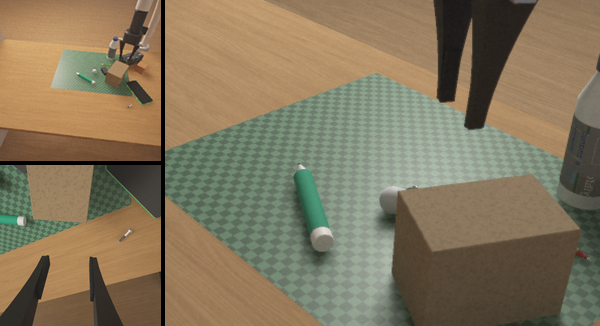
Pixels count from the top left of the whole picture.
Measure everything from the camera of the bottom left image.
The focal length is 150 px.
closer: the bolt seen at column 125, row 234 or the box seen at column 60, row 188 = box
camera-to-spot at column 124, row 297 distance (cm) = 161.9
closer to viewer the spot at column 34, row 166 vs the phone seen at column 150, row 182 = spot at column 34, row 166
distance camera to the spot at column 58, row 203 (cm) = 19.3
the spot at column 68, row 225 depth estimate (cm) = 31.1
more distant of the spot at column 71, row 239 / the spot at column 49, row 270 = spot at column 49, row 270
